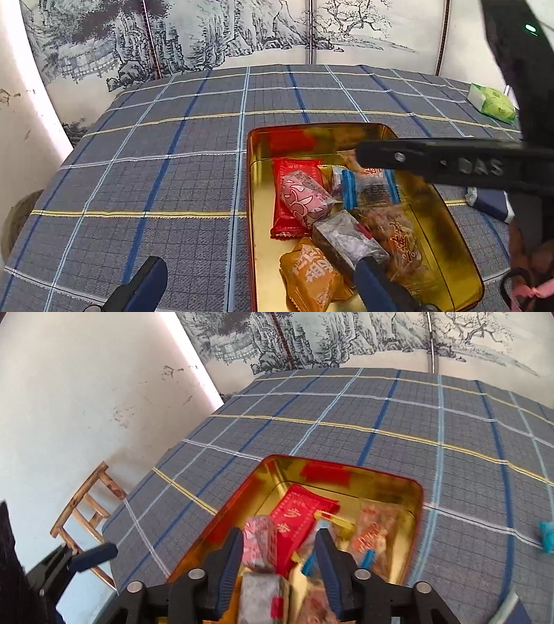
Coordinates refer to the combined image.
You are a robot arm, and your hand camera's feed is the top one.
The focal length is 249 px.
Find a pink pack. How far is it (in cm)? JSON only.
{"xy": [306, 199], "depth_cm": 20.9}
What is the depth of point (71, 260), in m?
0.218
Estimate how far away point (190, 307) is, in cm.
18.7
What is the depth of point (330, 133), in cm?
29.1
